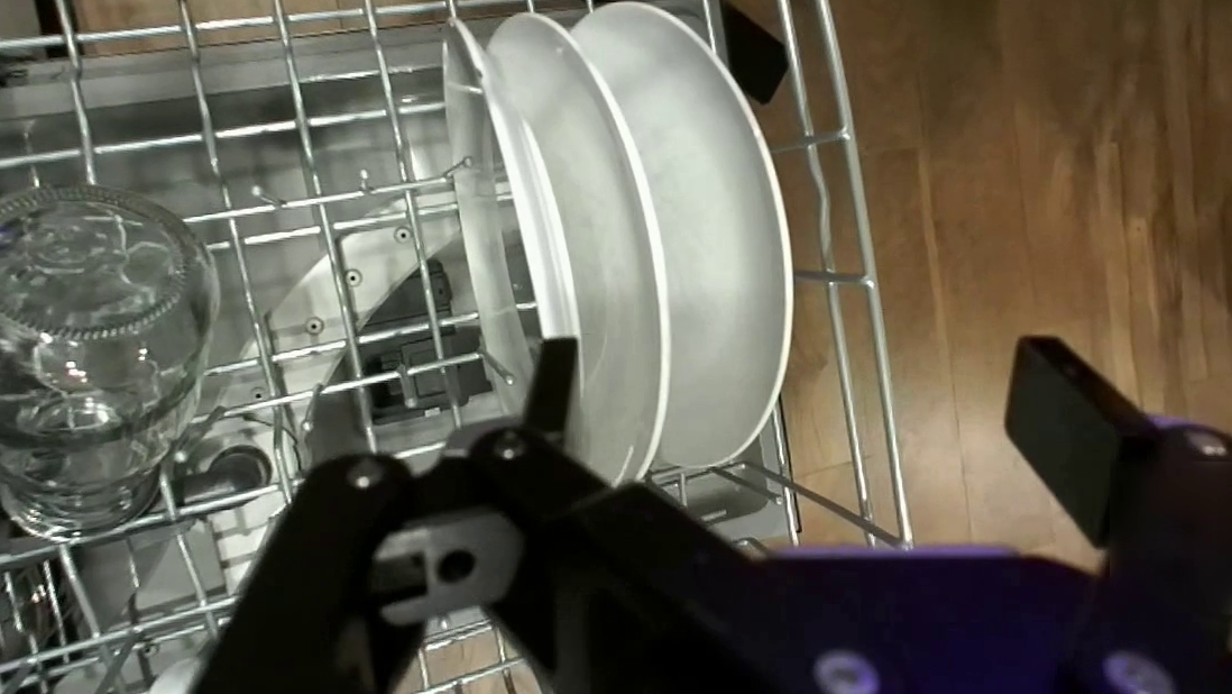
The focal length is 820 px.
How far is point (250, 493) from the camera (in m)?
0.374
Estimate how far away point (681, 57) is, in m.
0.300
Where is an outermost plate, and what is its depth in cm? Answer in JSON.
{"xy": [705, 235], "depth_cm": 31.1}
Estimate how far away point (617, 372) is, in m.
0.312
